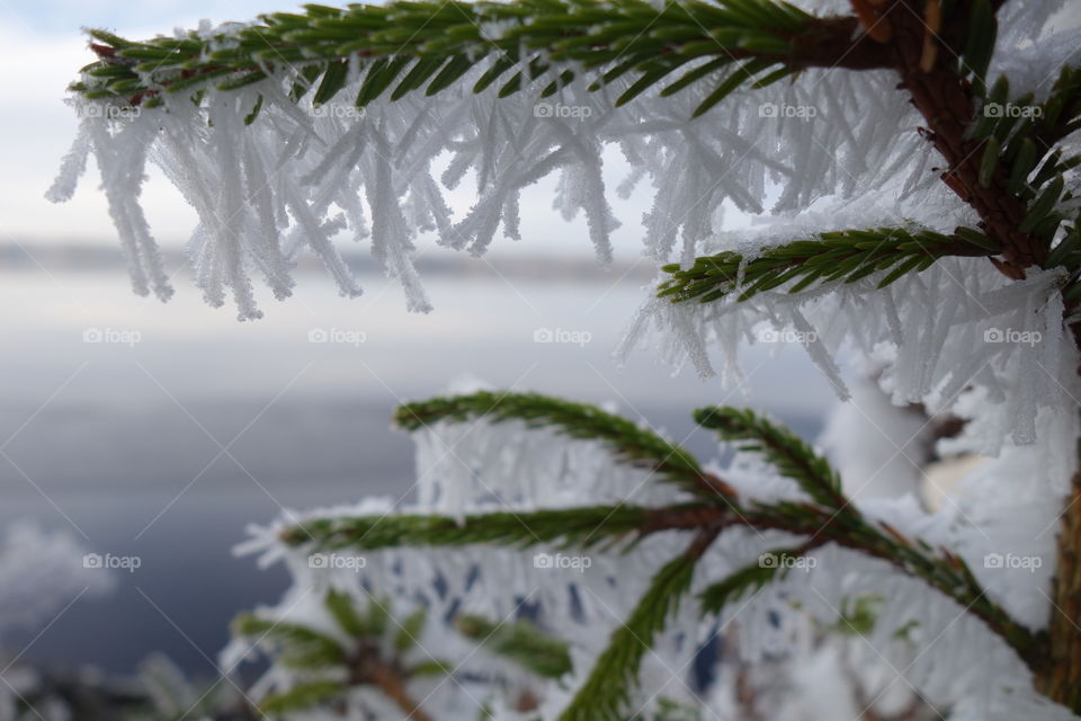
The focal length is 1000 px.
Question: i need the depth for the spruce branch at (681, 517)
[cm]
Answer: 20.0 centimetres.

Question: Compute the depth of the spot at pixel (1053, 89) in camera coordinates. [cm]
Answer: 12.3 centimetres.

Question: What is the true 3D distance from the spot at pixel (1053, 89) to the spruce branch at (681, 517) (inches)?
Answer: 4.2 inches.

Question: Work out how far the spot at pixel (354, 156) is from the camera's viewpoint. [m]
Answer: 0.126 metres.

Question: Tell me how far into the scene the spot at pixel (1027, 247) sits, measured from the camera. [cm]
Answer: 12.7 centimetres.

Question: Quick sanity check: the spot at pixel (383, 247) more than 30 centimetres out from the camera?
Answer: No.

